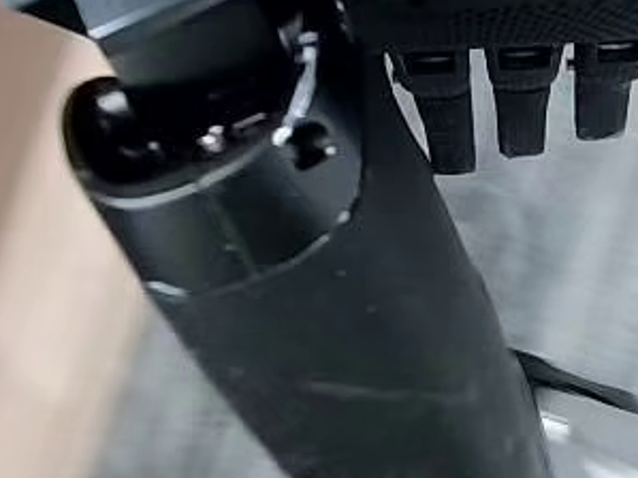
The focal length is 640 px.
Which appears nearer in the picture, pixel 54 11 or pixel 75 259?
pixel 54 11

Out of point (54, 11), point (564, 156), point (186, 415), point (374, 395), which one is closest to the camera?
point (54, 11)

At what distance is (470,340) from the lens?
0.086 m

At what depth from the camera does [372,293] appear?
0.077 metres

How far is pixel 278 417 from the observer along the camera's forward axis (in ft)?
0.298

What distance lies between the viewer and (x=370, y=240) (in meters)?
0.074

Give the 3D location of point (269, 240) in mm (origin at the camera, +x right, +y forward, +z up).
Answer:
(-5, 70, 0)

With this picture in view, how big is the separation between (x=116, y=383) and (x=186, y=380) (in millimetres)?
71

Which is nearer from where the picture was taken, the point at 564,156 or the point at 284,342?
the point at 284,342

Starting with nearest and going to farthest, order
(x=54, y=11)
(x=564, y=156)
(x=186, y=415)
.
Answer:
(x=54, y=11) → (x=564, y=156) → (x=186, y=415)

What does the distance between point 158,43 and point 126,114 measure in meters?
0.011

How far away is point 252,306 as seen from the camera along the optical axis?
0.076 metres

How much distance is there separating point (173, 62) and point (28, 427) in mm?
644

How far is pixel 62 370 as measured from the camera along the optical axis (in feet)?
2.067

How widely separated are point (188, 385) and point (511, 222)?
0.350m

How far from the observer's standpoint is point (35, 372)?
25.06 inches

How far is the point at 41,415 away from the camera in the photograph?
0.632 meters

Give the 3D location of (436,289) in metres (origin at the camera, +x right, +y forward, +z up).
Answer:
(0.015, 0.082, -0.006)

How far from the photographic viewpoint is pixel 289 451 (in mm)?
98

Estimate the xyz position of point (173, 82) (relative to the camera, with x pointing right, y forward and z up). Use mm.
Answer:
(-13, 65, 15)

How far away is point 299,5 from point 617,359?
570 millimetres
